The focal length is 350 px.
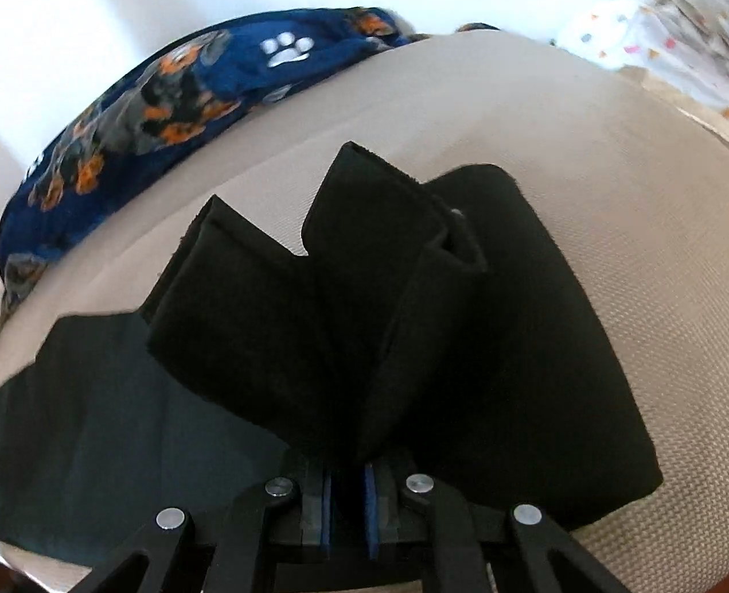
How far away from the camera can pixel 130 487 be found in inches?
5.56

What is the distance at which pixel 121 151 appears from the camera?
0.395 metres

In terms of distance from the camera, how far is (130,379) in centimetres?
19.2

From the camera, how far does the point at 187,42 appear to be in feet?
1.293

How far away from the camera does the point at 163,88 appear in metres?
0.364

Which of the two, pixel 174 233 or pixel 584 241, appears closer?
pixel 584 241

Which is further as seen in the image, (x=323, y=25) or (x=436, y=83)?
(x=323, y=25)

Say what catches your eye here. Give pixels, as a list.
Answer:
- mattress (660, 258)

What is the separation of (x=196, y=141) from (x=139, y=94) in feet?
0.396

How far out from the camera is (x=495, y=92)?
267mm

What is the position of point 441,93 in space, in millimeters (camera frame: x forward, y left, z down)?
(293, -75, -195)

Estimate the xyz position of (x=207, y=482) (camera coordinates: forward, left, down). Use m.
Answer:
(0.134, 0.072, 0.084)

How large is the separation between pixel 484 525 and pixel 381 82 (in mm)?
421

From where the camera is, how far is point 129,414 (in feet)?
0.570

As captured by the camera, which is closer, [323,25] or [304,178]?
[304,178]

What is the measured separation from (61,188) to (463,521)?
67.0 cm

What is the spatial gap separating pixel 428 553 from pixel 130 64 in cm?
72.2

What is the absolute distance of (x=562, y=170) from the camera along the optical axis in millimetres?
183
